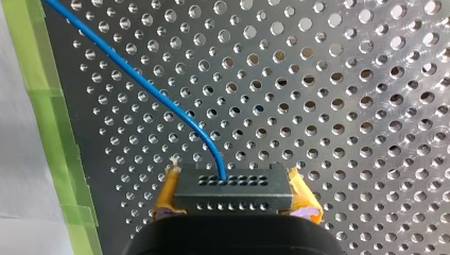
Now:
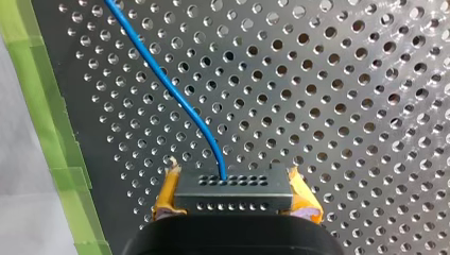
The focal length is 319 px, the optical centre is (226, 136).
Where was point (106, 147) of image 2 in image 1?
[114, 193]
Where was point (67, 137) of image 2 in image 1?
[79, 180]
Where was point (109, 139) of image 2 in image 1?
[118, 188]
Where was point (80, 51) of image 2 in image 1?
[97, 108]
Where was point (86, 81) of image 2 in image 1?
[101, 135]
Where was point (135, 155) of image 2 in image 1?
[141, 204]
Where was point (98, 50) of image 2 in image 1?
[114, 110]
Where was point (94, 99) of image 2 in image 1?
[107, 151]
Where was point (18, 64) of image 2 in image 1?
[38, 110]
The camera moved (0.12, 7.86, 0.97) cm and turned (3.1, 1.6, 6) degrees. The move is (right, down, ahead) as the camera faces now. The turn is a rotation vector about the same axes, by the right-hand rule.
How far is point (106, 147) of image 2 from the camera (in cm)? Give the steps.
Same point in image 1: (114, 193)
Lens distortion: small
Corrected for the turn = (114, 193) rotated by (-3.1, -1.6, -6) degrees = (110, 224)
Parallax in y = 224 - 147 = 77 px
Pixels from centre = 224 - 136 = 88 px
Depth = (focal length * move down - pixels from centre * move ahead) / parallax = (319 * 7.86 - 88 * 0.97) / 77 = (2507.34 - 85.36) / 77 = 2421.98 / 77 = 31.5 cm
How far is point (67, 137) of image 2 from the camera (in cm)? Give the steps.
Same point in image 1: (79, 180)
Lens distortion: small
Corrected for the turn = (79, 180) rotated by (-3.1, -1.6, -6) degrees = (73, 214)
Parallax in y = 214 - 137 = 77 px
Pixels from centre = 214 - 136 = 78 px
Depth = (focal length * move down - pixels from centre * move ahead) / parallax = (319 * 7.86 - 78 * 0.97) / 77 = (2507.34 - 75.66) / 77 = 2431.68 / 77 = 31.6 cm
